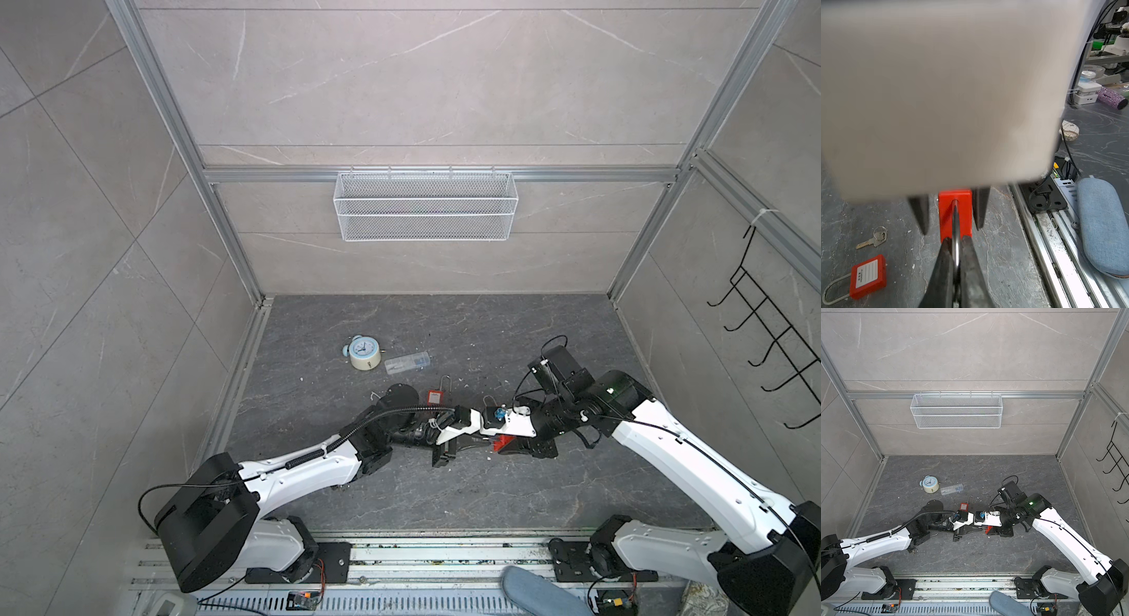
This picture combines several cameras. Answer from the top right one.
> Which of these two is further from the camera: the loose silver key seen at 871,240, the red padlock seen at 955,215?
It would be the loose silver key.
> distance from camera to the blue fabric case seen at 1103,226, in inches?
The blue fabric case seen at 1103,226 sits about 10.5 inches away.
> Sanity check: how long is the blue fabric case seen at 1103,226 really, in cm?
I'd say 15.9 centimeters.
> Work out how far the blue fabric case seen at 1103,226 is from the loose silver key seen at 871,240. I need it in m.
Around 0.385 meters.
